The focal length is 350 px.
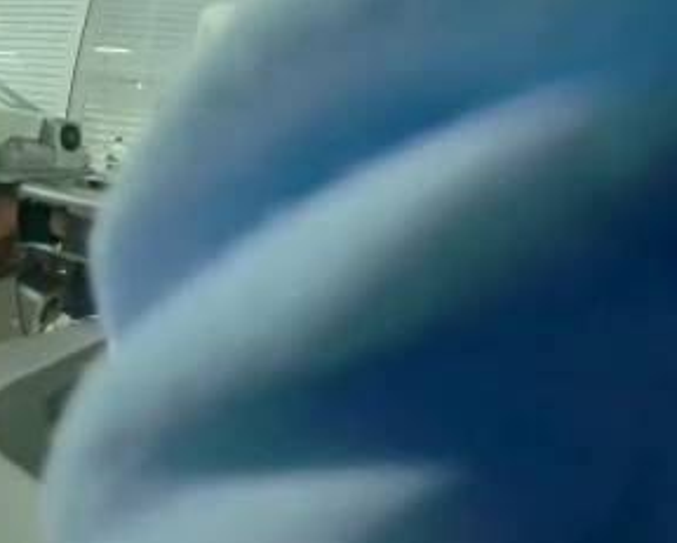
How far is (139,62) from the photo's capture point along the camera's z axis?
2.068 feet

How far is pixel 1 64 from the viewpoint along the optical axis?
0.56 metres

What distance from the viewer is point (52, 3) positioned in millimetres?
538

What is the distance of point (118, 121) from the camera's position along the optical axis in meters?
0.66

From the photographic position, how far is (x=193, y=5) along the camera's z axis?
613mm

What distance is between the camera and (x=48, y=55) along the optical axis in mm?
576

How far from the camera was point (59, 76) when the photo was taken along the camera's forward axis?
0.60 m
